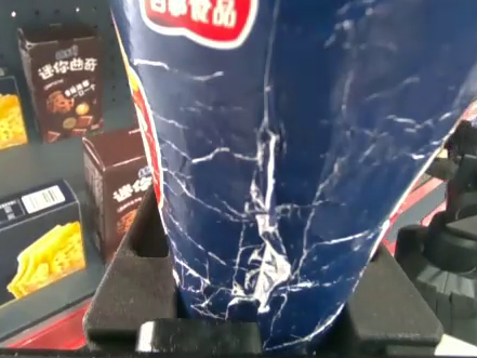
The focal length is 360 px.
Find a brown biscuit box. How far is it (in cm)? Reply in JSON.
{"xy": [58, 47], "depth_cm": 41.2}
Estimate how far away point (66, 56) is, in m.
0.424
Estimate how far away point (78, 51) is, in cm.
43.0
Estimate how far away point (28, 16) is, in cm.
41.6
